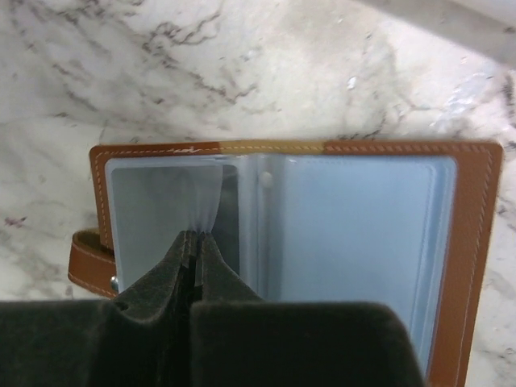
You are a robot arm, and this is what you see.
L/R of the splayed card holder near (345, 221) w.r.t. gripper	Right.
